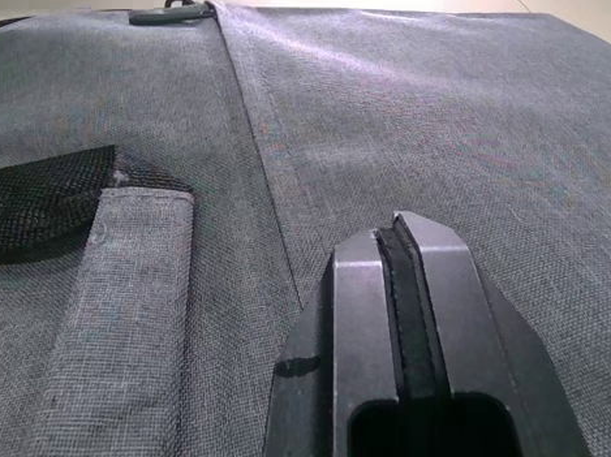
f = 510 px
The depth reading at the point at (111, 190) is 13 cm.
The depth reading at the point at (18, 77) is 17 cm.
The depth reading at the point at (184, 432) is 9 cm.
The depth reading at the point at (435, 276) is 7 cm.
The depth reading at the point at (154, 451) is 8 cm.
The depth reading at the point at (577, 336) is 10 cm.
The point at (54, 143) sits 15 cm from the camera.
